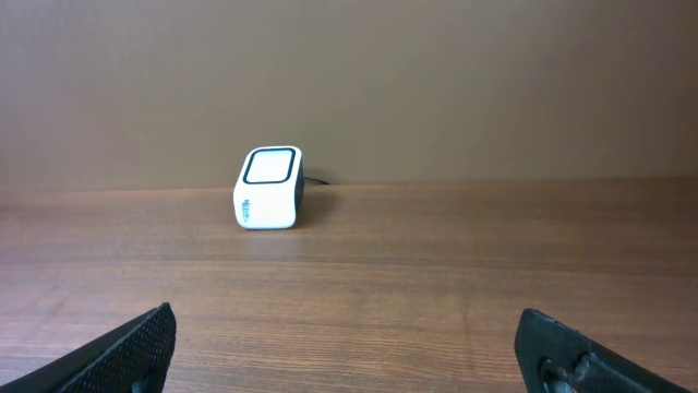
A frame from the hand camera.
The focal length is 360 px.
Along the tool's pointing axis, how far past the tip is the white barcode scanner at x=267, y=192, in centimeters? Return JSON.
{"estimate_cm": 37.9}

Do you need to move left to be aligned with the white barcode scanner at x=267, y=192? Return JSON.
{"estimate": true}

